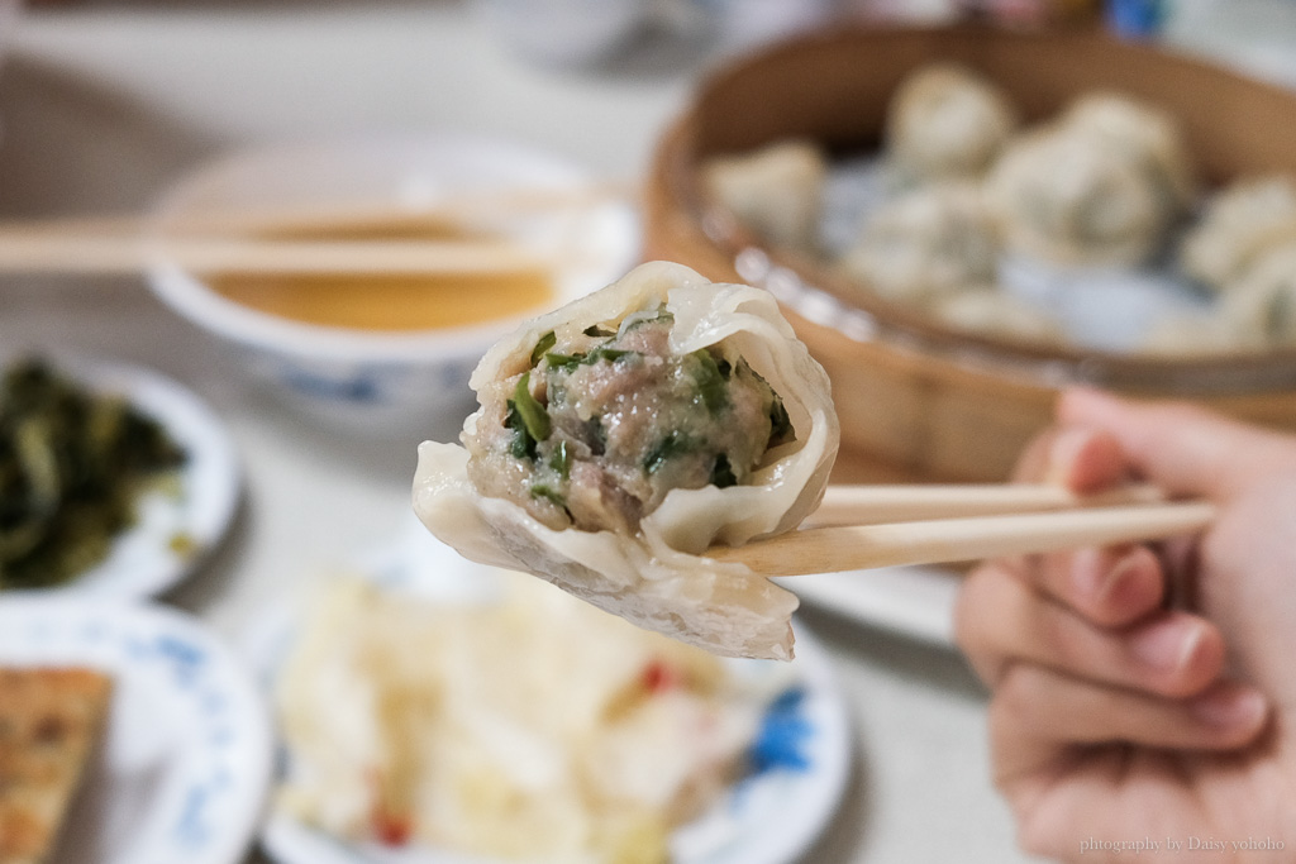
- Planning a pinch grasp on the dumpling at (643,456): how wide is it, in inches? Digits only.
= 2
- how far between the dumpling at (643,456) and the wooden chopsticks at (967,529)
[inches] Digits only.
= 2
